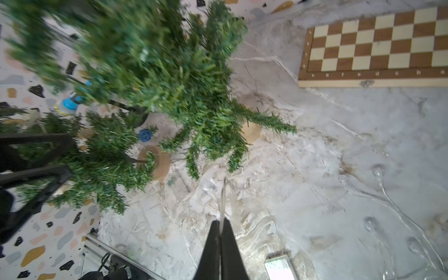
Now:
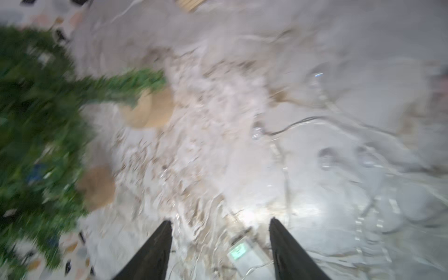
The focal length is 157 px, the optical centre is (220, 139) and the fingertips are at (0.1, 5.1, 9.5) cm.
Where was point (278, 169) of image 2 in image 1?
[330, 216]
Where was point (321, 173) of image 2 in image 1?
[363, 232]
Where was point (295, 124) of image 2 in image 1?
[353, 192]
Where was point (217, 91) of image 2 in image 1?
[300, 144]
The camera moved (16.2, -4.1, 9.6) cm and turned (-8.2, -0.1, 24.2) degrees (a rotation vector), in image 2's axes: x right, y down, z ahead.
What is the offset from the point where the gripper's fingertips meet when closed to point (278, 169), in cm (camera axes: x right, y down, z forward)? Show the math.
Same point in image 1: (330, 216)
Lens distortion: small
Without the rotation = (330, 216) rotated by (8.2, 0.1, -24.2) degrees = (343, 142)
Disparity in x = 343 - 278 = 65 px
Pixels from centre = 343 - 220 = 123 px
Depth = (focal length * move right - pixels from centre * move ahead) / disparity = (157 * 16.2 - 123 * 9.6) / 65 = (2543.4 - 1180.8) / 65 = 1362.6 / 65 = 21.0 cm
Right of the camera ≈ 7.7 cm
Down from the camera ≈ 3.7 cm
Offset = (right, down, depth) - fingertips = (7.7, 3.7, 21.0) - (0.1, 5.1, 9.5) = (7.6, -1.4, 11.5) cm
Between the fingers? no
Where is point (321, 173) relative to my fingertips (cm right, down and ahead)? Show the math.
Same point in image 1: (363, 232)
Lens distortion: small
Without the rotation = (363, 232) rotated by (8.2, 0.1, -24.2) degrees = (377, 143)
Disparity in x = 377 - 321 = 56 px
Pixels from centre = 377 - 220 = 157 px
Depth = (focal length * move right - pixels from centre * move ahead) / disparity = (157 * 16.2 - 157 * 9.6) / 56 = (2543.4 - 1507.2) / 56 = 1036.2 / 56 = 18.5 cm
Right of the camera ≈ 11.9 cm
Down from the camera ≈ 3.7 cm
Offset = (right, down, depth) - fingertips = (11.9, 3.7, 18.5) - (0.1, 5.1, 9.5) = (11.8, -1.4, 9.0) cm
Between the fingers? no
